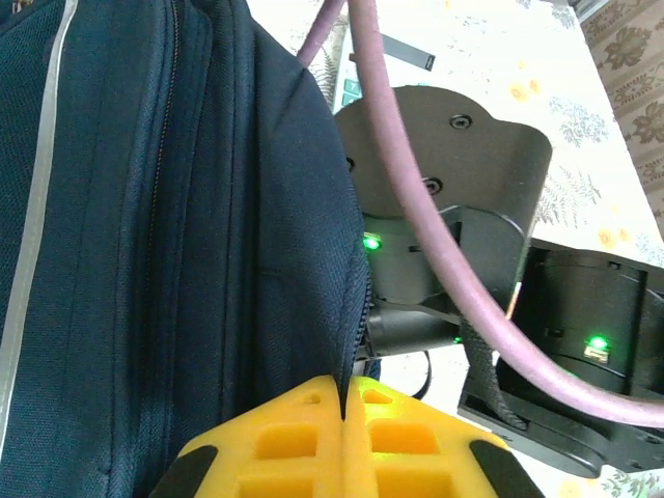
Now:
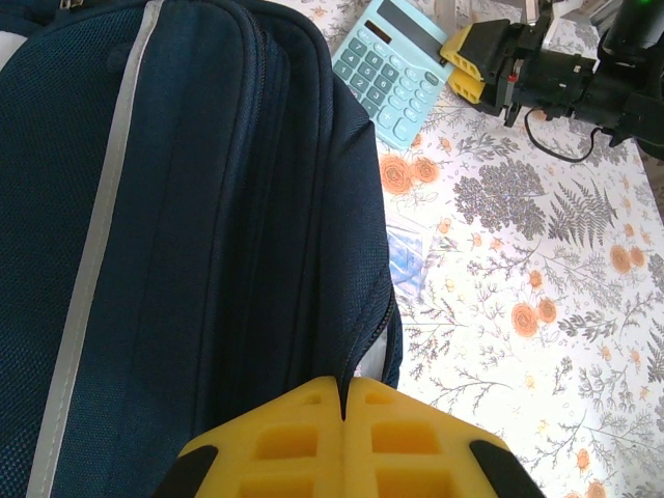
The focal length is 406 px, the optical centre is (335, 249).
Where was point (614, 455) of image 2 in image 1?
hidden
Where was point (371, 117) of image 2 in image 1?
hidden
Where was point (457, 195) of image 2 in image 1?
hidden
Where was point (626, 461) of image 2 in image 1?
hidden
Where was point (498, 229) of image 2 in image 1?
hidden
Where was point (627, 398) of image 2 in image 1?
hidden
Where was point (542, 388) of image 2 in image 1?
hidden
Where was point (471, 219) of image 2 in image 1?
hidden
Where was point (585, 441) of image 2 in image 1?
hidden
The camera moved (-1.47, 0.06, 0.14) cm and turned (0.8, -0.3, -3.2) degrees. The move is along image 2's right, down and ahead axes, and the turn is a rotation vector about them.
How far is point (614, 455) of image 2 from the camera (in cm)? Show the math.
Same point in image 1: hidden, so can't triangulate
Depth by eye: about 46.1 cm
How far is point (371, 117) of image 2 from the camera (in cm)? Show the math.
Same point in image 1: hidden, so can't triangulate
Depth by eye: about 41.4 cm
